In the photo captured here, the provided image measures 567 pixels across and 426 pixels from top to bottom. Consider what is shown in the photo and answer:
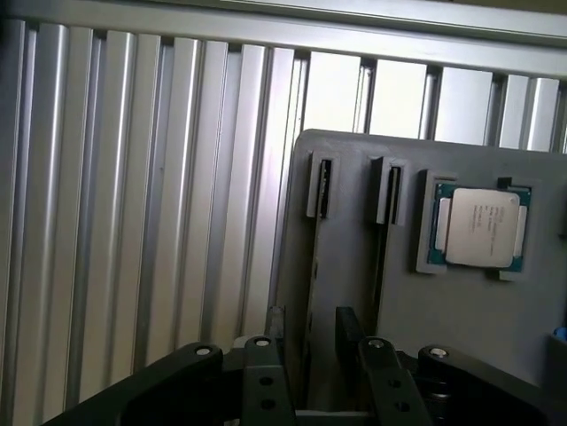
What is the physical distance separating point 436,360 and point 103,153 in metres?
0.206

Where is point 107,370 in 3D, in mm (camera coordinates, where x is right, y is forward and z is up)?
(-110, 217, -96)

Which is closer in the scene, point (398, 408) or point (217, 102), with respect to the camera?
point (398, 408)

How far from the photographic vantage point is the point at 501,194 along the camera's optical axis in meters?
0.189

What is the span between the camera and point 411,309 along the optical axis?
206mm

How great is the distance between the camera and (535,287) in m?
0.205

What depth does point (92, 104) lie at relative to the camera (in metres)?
0.211

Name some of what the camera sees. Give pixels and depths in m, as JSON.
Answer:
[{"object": "gray fixture", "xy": [354, 284], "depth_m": 0.206}, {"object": "ram", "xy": [314, 266], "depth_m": 0.198}]

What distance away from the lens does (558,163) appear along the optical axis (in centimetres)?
20.3

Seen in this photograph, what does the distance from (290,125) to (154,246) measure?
0.112 m

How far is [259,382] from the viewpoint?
0.085 m

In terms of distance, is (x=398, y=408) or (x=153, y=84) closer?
(x=398, y=408)

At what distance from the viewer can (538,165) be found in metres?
0.203

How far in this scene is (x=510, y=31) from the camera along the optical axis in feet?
0.679

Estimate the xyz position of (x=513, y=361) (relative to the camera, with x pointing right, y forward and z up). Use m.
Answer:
(0.139, 0.208, -0.087)

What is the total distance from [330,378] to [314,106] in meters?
0.164

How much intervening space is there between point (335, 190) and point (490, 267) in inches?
3.88

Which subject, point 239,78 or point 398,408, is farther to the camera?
point 239,78
